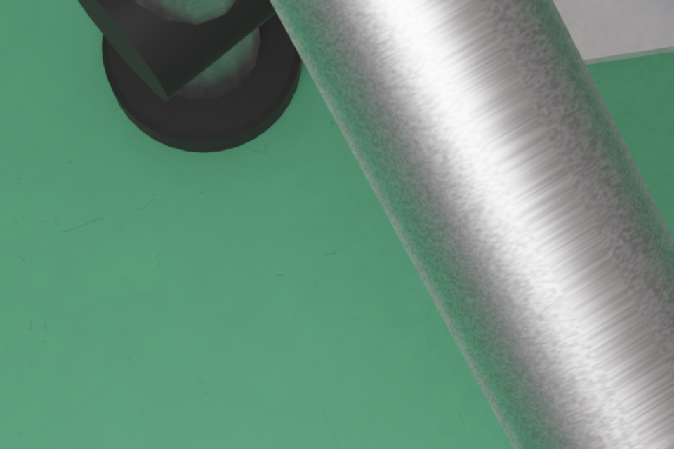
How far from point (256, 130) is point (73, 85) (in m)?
0.120

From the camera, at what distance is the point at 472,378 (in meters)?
1.118

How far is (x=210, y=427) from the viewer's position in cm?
111.2

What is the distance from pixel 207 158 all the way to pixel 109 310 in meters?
0.109

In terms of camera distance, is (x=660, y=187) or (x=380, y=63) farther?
(x=660, y=187)

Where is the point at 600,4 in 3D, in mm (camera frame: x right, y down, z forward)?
(161, -135, 1150)

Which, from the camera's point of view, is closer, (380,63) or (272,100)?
(380,63)

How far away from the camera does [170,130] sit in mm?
1111

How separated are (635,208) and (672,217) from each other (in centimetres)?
63.0

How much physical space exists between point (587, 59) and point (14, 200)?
358mm

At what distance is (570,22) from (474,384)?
0.229m

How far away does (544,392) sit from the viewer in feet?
1.710

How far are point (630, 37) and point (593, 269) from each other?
65.8 cm

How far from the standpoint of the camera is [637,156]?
1.144 metres

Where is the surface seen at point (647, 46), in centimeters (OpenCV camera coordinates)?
(18.9, -10.8, 114.5)

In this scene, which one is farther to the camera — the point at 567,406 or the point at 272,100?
the point at 272,100

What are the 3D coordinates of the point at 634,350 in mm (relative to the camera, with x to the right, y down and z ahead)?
(82, 35, 515)

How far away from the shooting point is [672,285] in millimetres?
522

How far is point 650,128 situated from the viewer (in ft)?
3.765

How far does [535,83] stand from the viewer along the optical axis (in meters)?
0.502

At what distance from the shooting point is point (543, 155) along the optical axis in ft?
1.650
